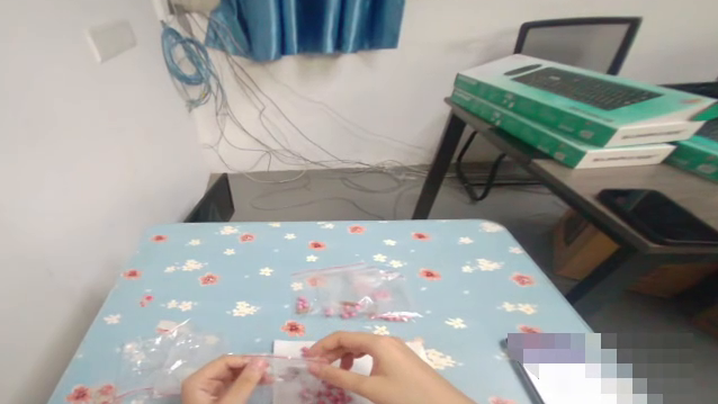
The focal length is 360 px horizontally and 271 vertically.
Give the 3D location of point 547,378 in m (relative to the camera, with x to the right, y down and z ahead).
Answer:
(0.191, 0.246, 0.401)

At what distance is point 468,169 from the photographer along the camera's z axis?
2.242 metres

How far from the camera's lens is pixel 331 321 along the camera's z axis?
1.394ft

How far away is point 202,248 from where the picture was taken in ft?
1.727

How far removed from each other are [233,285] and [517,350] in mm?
348

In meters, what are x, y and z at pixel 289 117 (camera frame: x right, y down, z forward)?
(-0.373, -0.569, 1.937)

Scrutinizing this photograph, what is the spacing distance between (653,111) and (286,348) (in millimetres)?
746

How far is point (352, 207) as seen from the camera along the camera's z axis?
1.854 metres

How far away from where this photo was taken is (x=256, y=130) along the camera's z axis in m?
1.951

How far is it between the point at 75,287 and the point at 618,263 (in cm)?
89.2

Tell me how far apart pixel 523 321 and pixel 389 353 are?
25.3cm

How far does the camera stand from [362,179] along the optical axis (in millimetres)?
2150

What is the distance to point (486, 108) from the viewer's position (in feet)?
3.261

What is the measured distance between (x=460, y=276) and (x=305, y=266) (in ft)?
0.697

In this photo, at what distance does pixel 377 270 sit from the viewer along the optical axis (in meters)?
0.512

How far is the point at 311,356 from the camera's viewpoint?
0.974ft

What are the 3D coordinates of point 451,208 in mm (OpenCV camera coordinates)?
(430, 59, 1984)
